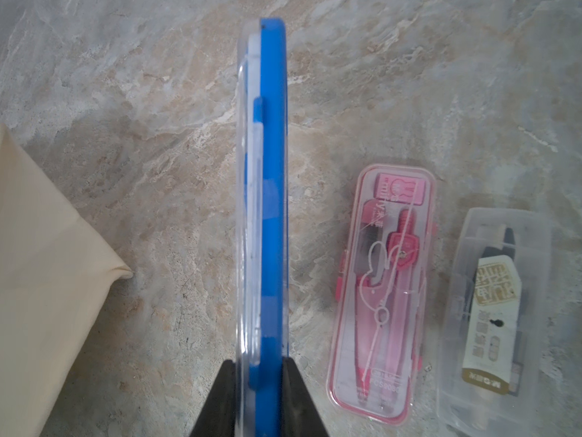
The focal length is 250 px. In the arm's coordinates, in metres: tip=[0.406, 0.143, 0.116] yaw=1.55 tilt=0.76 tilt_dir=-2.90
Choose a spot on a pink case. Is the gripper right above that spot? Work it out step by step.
Pink case: at (375, 363)
Going straight down, the gripper lands at: (257, 368)
Gap right in the image ≈ 0.059 m
Gap up in the image ≈ -0.014 m, ignoring height (the point only appears above the landing spot because of the viewpoint)
Image right, in the arm's axes = (cos(yaw), sin(yaw)) = (cos(1.55), sin(1.55)) = (0.021, 1.000)
Image up, in the arm's axes = (-sin(yaw), cos(yaw)) = (-1.000, 0.021)
Move = gap right × image right + gap up × image up = 0.059 × (0.021, 1.000) + (-0.014) × (-1.000, 0.021) = (0.015, 0.059) m
New position = tip + move = (0.406, 0.143) + (0.015, 0.059) = (0.421, 0.202) m
Length of the move = √(0.015² + 0.059²) = 0.061 m
Lined up (within 0.02 m)? 0.061 ≥ 0.02, so no
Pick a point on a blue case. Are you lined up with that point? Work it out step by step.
Blue case: at (262, 92)
Going straight down, the gripper lands at: (257, 368)
Gap right in the image ≈ 0.009 m
Gap up in the image ≈ 0.085 m
Image right, in the arm's axes = (cos(yaw), sin(yaw)) = (cos(1.55), sin(1.55)) = (0.021, 1.000)
Image up, in the arm's axes = (-sin(yaw), cos(yaw)) = (-1.000, 0.021)
Move = gap right × image right + gap up × image up = 0.009 × (0.021, 1.000) + 0.085 × (-1.000, 0.021) = (-0.085, 0.011) m
New position = tip + move = (0.406, 0.143) + (-0.085, 0.011) = (0.321, 0.154) m
Length of the move = √((-0.085)² + 0.011²) = 0.086 m
Lined up (within 0.02 m)? 0.086 ≥ 0.02, so no
